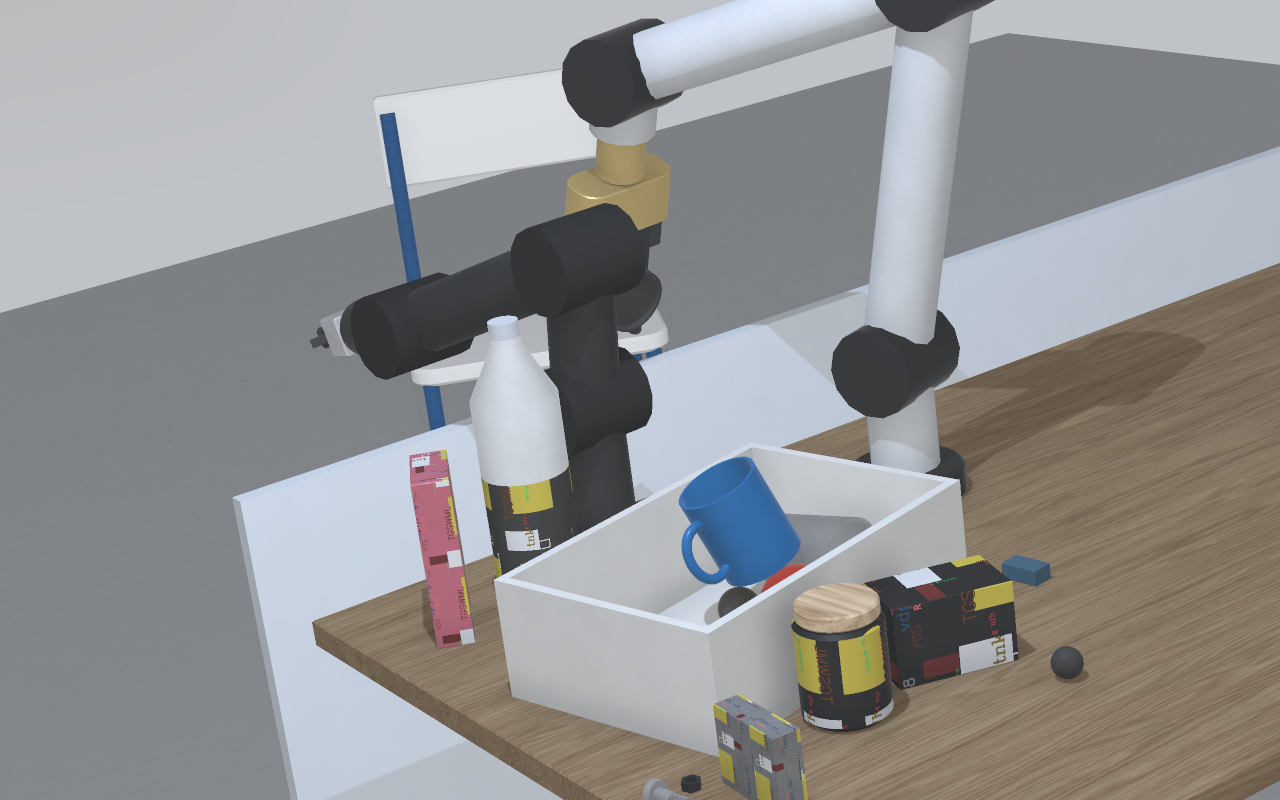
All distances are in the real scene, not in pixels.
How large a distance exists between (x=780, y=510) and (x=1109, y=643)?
0.329 m

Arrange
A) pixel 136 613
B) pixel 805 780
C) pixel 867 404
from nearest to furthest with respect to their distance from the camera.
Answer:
pixel 805 780 < pixel 867 404 < pixel 136 613

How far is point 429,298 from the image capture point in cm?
258.0

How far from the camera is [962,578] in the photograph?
2.197 metres

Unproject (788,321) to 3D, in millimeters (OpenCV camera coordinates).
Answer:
(179, -95, 2911)

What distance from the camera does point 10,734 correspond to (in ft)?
13.013

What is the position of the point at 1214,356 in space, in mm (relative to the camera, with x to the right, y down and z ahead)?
(694, -53, 2912)

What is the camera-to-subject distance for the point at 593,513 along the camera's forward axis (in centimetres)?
251.8

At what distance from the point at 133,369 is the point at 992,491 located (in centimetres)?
363.7

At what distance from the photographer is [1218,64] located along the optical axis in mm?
7489

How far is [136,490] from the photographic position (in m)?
5.021

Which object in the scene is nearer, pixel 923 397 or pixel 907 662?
pixel 907 662

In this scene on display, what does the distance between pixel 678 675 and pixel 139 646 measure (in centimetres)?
234.0

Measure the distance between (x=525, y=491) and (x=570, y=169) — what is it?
496.4 centimetres

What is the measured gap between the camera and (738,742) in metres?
2.009

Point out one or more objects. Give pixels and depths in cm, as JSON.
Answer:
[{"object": "box", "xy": [947, 620], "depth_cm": 217.0}, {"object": "bottle", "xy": [521, 451], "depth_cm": 234.0}]

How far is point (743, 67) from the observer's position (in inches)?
98.76

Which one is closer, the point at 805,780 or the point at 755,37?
the point at 805,780
